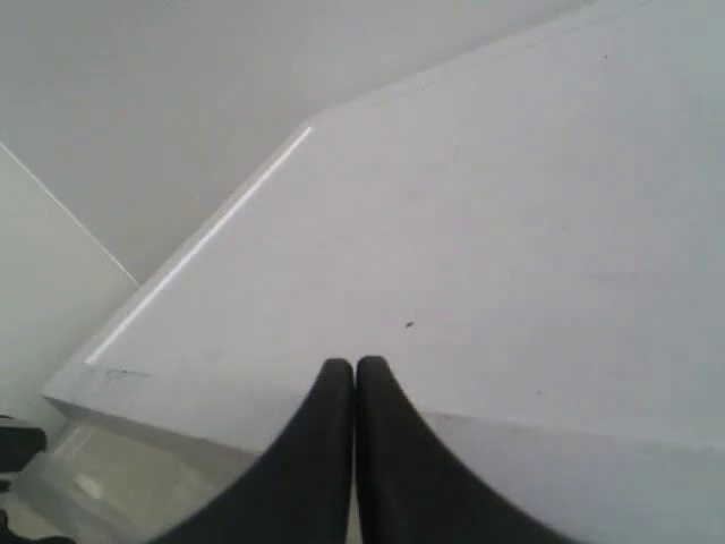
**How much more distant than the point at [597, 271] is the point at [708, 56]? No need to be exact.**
0.05 m

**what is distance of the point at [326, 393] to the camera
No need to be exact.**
0.10 m

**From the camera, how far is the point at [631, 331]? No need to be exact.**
0.12 m

